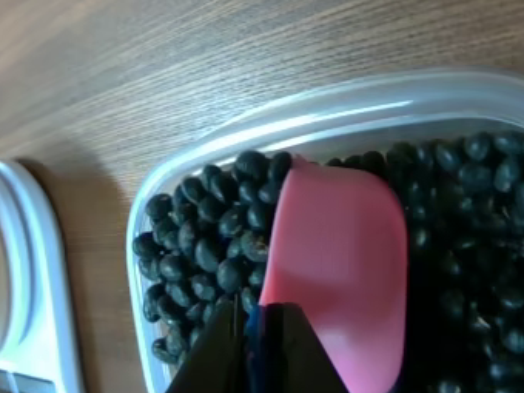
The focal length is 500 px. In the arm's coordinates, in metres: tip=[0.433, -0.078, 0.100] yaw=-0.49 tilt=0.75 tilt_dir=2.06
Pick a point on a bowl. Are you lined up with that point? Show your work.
Bowl: at (338, 120)
Where the gripper would land if lowered straight down: (446, 231)
Offset right in the image ≈ -0.007 m
Offset up in the image ≈ 0.039 m
Image right, in the arm's axes = (cos(yaw), sin(yaw)) = (cos(-0.49), sin(-0.49)) = (0.882, -0.471)
Image up, in the arm's axes = (-sin(yaw), cos(yaw)) = (0.471, 0.882)
Move = offset right · image right + offset up · image up = -0.007 · (0.882, -0.471) + 0.039 · (0.471, 0.882) = (0.012, 0.038) m
New position = tip + move = (0.433, -0.078) + (0.012, 0.038) = (0.445, -0.040) m
Distance to move = √(0.012² + 0.038²) = 0.040 m
Lined up (within 0.02 m)? 0.040 ≥ 0.02, so no
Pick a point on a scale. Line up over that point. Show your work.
Scale: at (30, 382)
Where the gripper would land if lowered straight down: (446, 231)
Offset right in the image ≈ -0.284 m
Offset up in the image ≈ -0.147 m
Image right, in the arm's axes = (cos(yaw), sin(yaw)) = (cos(-0.49), sin(-0.49)) = (0.882, -0.471)
Image up, in the arm's axes = (-sin(yaw), cos(yaw)) = (0.471, 0.882)
Move = offset right · image right + offset up · image up = -0.284 · (0.882, -0.471) + (-0.147) · (0.471, 0.882) = (-0.320, 0.004) m
New position = tip + move = (0.433, -0.078) + (-0.320, 0.004) = (0.113, -0.074) m
Distance to move = √((-0.320)² + 0.004²) = 0.320 m
Lined up already (within 0.02 m)? 0.320 ≥ 0.02, so no
